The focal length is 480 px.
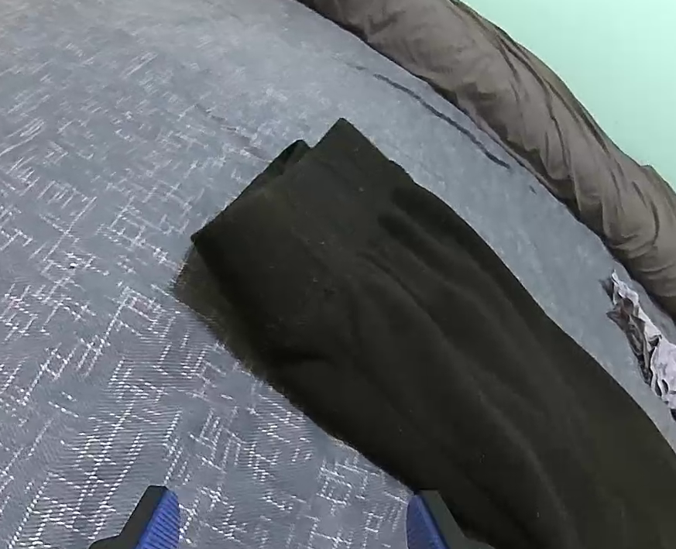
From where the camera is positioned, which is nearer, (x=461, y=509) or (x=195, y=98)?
(x=461, y=509)

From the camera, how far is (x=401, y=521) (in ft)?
0.61

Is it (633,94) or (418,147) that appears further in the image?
(633,94)

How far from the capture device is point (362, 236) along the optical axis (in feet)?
0.80

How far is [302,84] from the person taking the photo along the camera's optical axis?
46.8 centimetres

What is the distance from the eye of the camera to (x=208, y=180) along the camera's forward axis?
0.828ft

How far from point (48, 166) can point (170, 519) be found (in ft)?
0.57

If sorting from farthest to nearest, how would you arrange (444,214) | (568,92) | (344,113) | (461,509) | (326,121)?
(568,92) → (344,113) → (326,121) → (444,214) → (461,509)

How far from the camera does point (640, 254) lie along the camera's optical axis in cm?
93.3

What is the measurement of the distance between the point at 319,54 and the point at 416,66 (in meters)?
0.27

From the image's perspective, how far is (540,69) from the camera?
912mm

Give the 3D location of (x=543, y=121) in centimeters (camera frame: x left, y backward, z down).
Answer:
(-40.5, -85.2, -31.7)

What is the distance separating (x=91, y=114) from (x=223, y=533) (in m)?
0.23

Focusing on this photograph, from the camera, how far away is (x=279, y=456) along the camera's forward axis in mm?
170

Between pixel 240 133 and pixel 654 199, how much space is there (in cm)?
106.3

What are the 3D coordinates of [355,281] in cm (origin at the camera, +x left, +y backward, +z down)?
(-0.8, -21.1, 0.3)

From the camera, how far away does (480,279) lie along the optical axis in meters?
0.30

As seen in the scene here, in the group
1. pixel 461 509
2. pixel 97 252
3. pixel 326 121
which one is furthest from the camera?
pixel 326 121

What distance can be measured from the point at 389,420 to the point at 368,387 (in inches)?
0.66

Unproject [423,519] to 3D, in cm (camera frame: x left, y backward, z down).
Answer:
(-2.0, -9.6, 5.4)

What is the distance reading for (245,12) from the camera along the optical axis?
58.4 centimetres

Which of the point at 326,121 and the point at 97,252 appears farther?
the point at 326,121

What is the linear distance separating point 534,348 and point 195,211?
9.08 inches
